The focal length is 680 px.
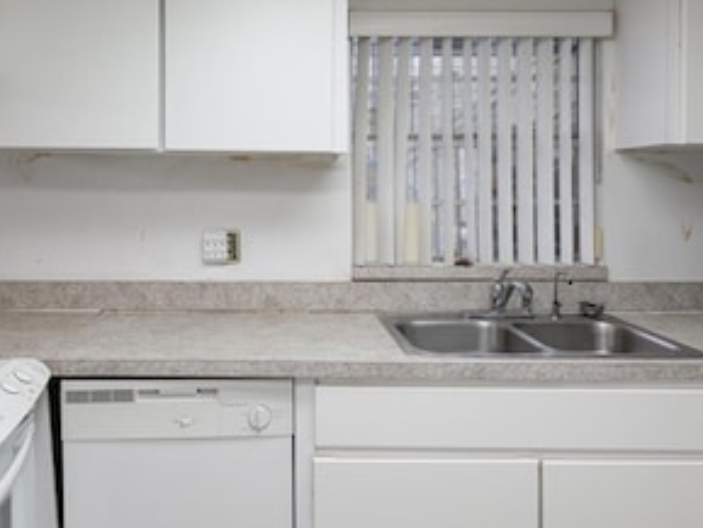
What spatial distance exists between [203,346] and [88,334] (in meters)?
0.37

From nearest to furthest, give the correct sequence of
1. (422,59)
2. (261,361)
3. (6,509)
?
(6,509) → (261,361) → (422,59)

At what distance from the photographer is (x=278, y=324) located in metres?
2.12

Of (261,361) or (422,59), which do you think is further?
(422,59)

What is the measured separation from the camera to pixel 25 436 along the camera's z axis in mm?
1473

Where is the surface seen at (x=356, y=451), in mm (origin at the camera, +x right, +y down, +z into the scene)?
(1, 462, 1780)

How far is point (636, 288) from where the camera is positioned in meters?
2.52

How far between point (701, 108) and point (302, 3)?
125 cm

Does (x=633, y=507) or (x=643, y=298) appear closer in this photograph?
(x=633, y=507)

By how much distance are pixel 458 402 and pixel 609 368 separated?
14.8 inches

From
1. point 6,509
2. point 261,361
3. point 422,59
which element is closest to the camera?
point 6,509

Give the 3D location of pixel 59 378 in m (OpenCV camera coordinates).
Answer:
(-0.75, 0.29, 1.70)

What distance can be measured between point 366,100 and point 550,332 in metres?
0.99

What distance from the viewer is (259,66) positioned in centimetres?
199

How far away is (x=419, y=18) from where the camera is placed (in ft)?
7.67

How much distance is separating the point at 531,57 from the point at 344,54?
2.54ft

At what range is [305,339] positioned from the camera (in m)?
1.94

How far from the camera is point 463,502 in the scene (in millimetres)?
1796

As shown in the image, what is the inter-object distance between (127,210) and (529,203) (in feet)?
4.61

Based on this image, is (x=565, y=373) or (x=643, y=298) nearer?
(x=565, y=373)

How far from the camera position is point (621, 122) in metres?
2.45

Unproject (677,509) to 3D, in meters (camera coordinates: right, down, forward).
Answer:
(0.78, 0.59, 1.85)

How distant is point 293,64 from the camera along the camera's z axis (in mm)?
1997
